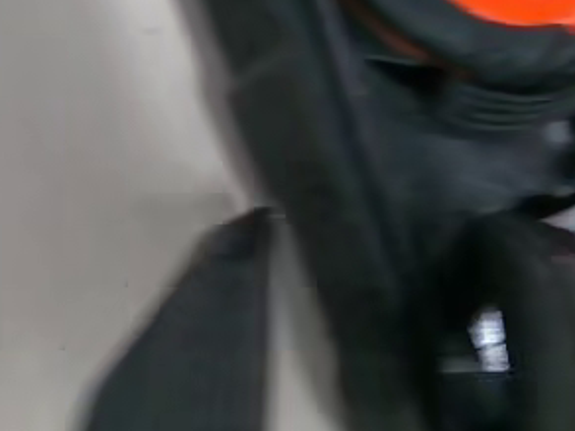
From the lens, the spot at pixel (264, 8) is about 9.3 centimeters away.
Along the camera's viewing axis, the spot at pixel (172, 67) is 11.6 centimeters out.
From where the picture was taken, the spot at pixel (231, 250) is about 8.7 centimeters away.
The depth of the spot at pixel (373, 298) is 9.7 centimeters.
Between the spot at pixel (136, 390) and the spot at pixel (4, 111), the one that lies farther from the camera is the spot at pixel (4, 111).
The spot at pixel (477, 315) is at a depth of 9.8 centimeters.
